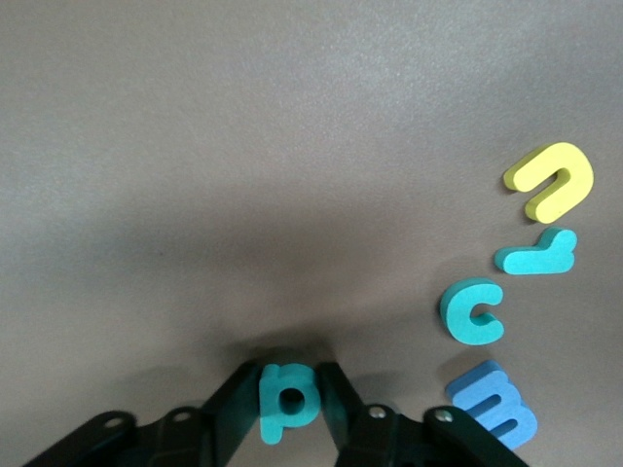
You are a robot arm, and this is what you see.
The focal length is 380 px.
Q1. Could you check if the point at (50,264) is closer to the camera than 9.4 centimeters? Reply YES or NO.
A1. NO

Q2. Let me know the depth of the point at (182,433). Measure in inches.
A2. Roughly 4.0 inches

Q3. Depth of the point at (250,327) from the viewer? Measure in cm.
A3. Roughly 14.8 centimeters

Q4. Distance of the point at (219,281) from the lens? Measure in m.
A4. Roughly 0.143 meters

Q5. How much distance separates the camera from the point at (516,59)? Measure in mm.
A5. Roughly 127 millimeters

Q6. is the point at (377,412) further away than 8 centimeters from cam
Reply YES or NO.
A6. YES

